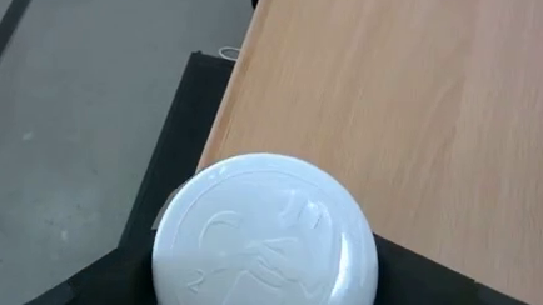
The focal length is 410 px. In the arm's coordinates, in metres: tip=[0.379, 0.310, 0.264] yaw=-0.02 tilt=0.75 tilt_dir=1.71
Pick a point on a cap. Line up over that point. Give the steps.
Cap: pixel (265, 269)
Where the gripper would land: (258, 248)
Offset right in the image ≈ 0.003 m
Offset up in the image ≈ -0.010 m
Image right, in the arm's axes = (cos(yaw), sin(yaw)) = (cos(-0.02), sin(-0.02)) = (1.000, -0.020)
Image up, in the arm's axes = (-sin(yaw), cos(yaw)) = (0.020, 1.000)
Move = offset right × image right + offset up × image up = 0.003 × (1.000, -0.020) + (-0.010) × (0.020, 1.000) = (0.003, -0.010) m
Target = tip + move = (0.379, 0.310) + (0.003, -0.010) = (0.382, 0.300) m
Distance to move = √(0.003² + (-0.010)²) = 0.010 m
Lined up to begin with (within 0.02 m)? 0.010 < 0.02, so yes
